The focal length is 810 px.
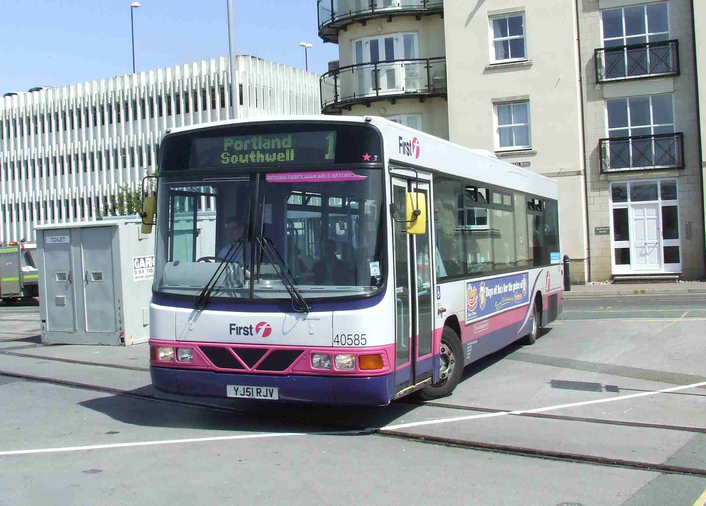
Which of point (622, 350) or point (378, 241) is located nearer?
point (378, 241)

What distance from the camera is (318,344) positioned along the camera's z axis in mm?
7445

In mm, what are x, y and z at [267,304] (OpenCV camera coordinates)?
(-794, 477, 7590)

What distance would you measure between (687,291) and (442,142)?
60.4 feet

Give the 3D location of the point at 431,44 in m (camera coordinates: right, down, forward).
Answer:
(3.27, -8.69, 33.91)

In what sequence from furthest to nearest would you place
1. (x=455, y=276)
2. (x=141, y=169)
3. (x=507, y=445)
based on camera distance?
(x=141, y=169) → (x=455, y=276) → (x=507, y=445)

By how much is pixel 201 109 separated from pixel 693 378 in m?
63.3

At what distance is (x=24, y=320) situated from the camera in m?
25.3

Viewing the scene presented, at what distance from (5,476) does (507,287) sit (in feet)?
24.9

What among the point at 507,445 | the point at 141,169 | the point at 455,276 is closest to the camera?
the point at 507,445

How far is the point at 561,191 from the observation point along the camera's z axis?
30.1 m

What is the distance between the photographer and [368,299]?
7449 mm

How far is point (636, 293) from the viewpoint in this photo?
2597 cm

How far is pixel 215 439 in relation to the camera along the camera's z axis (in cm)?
761

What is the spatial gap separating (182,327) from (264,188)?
1.58 m

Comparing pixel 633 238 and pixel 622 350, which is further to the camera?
pixel 633 238

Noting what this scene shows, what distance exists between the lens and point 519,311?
12711mm

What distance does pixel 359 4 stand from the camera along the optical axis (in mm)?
33844

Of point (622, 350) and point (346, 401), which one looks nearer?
point (346, 401)

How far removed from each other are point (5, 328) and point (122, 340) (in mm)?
8383

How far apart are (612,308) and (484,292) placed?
34.4 feet

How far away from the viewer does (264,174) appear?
7793mm

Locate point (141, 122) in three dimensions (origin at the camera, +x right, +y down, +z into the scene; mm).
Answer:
(-19070, -11768, 73250)
